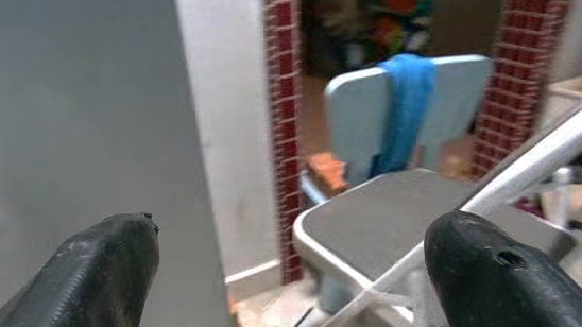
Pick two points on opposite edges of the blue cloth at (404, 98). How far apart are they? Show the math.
True size ≈ 24.7 cm
Endpoints: (398, 170), (408, 54)
Size in the image = √((408 − 398)² + (170 − 54)²) = 116 px
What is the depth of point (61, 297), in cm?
6.5
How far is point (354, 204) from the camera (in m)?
0.866
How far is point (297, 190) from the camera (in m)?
1.125
